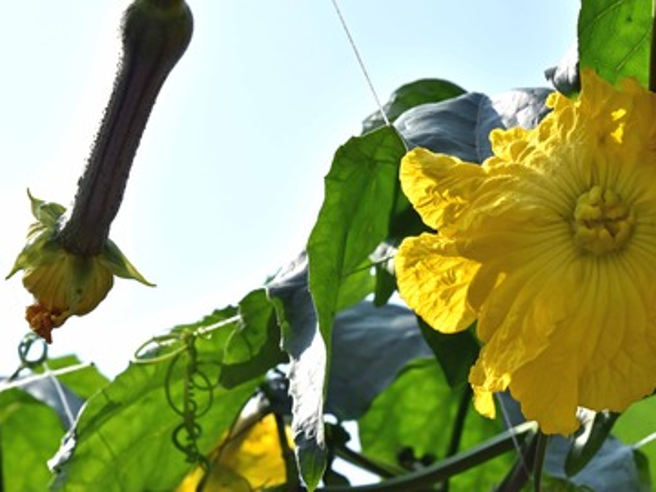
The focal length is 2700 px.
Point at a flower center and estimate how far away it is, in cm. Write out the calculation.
Pixel: (602, 221)
Endpoints: (600, 186), (602, 254)
Span in pixels = √((602 − 600)² + (254 − 186)²) = 68 px
True span ≈ 1.6 cm
Depth = focal length × true span ÷ span in pixels = 2700 × 1.6 ÷ 68 = 63.5 cm
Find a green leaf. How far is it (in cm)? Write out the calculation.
Pixel: (352, 221)
Endpoints: (325, 343), (379, 130)
Span in pixels = √((379 − 325)² + (343 − 130)²) = 220 px
True span ≈ 6.1 cm
Depth = focal length × true span ÷ span in pixels = 2700 × 6.1 ÷ 220 = 74.9 cm
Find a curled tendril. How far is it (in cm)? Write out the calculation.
Pixel: (183, 389)
Endpoints: (170, 334), (205, 471)
Span in pixels = √((205 − 170)² + (471 − 334)²) = 141 px
True span ≈ 4.7 cm
Depth = focal length × true span ÷ span in pixels = 2700 × 4.7 ÷ 141 = 90.0 cm
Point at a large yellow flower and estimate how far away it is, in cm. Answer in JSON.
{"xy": [585, 250], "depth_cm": 64.9}
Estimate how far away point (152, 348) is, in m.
0.915
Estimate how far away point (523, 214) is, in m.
0.647
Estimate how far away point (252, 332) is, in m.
0.846
